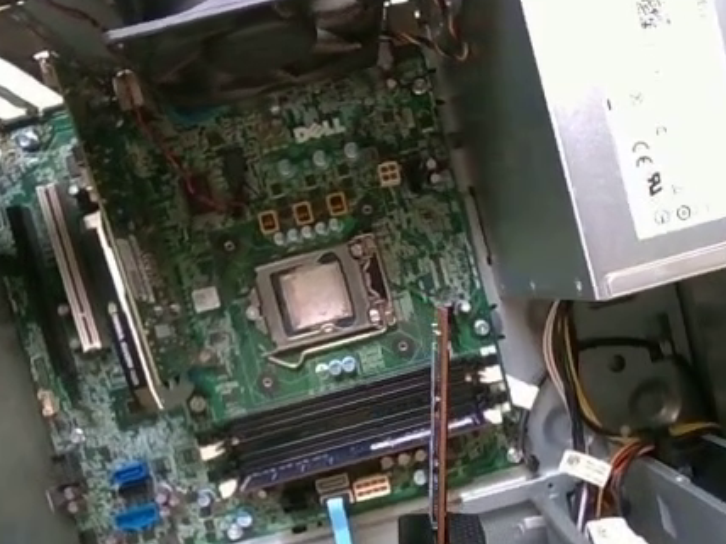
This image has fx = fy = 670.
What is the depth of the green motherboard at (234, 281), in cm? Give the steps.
True size ≈ 24.5 cm
Edge pixels: (20, 337), (467, 222)
Size in the image = √((467 - 20)² + (337 - 222)²) = 462 px
Depth = focal length × true size / size in the image = 670 × 24.5 / 462 = 35.5 cm
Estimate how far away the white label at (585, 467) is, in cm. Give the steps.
True size ≈ 2.4 cm
Edge pixels: (562, 458), (607, 476)
Size in the image = √((607 - 562)² + (476 - 458)²) = 48 px
Depth = focal length × true size / size in the image = 670 × 2.4 / 48 = 33.5 cm
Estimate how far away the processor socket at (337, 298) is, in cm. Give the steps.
True size ≈ 6.7 cm
Edge pixels: (263, 320), (385, 284)
Size in the image = √((385 - 263)² + (320 - 284)²) = 127 px
Depth = focal length × true size / size in the image = 670 × 6.7 / 127 = 35.3 cm
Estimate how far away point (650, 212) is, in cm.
21.8
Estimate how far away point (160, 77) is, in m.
0.252
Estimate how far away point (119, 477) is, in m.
0.354
